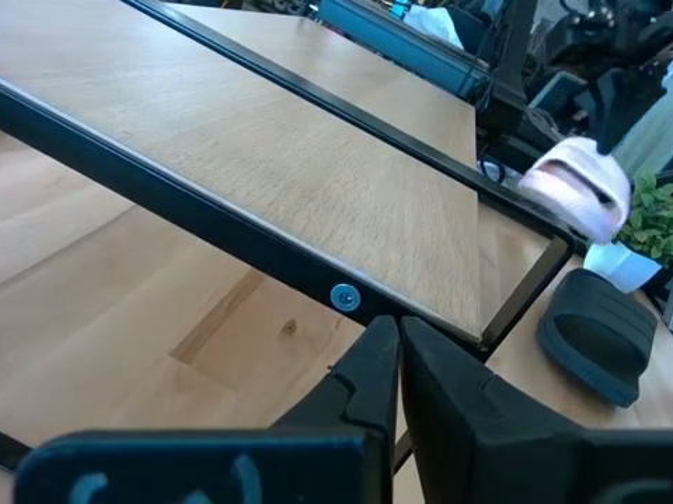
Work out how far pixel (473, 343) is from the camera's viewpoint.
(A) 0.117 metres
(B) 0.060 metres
(A) 0.117 metres
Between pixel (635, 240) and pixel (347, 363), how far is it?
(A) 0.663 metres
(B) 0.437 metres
(A) 0.663 metres
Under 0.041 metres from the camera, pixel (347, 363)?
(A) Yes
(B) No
(B) No
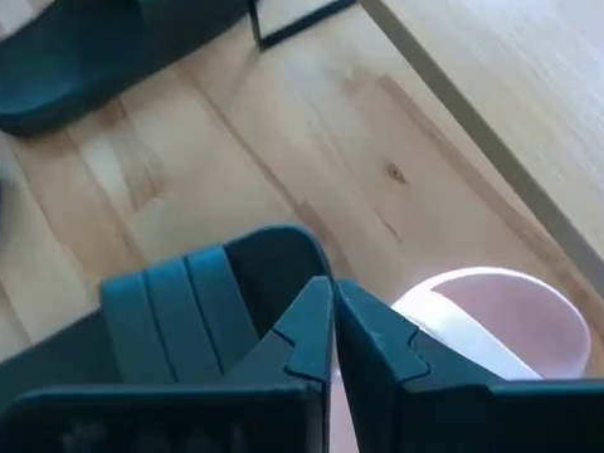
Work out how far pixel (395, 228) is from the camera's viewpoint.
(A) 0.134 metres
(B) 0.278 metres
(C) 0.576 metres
(B) 0.278 metres
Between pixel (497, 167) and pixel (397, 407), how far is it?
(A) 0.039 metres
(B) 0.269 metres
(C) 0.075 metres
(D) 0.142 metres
(B) 0.269 metres
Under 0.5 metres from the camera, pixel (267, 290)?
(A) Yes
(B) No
(A) Yes
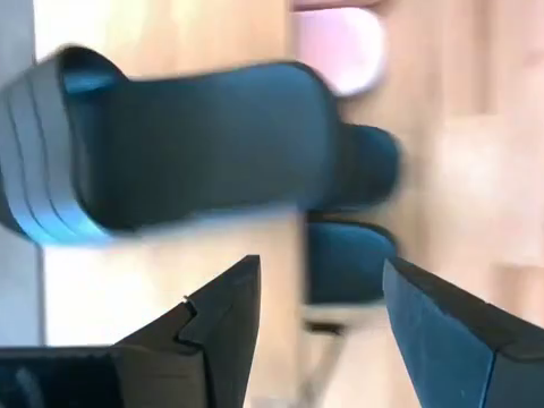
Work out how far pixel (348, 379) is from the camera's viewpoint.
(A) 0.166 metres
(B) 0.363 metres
(B) 0.363 metres
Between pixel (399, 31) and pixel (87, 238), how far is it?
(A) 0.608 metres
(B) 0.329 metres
(B) 0.329 metres
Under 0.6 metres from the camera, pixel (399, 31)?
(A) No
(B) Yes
(B) Yes
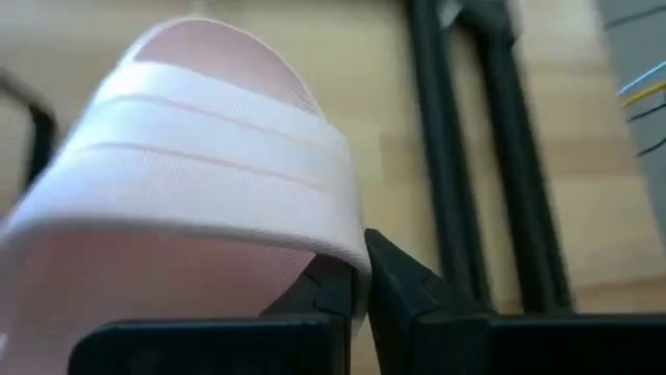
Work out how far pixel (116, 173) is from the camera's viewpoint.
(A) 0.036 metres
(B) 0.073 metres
(B) 0.073 metres
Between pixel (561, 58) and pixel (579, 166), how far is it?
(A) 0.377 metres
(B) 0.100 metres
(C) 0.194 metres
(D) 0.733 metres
(B) 0.100 metres
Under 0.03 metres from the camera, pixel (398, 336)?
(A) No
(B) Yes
(A) No
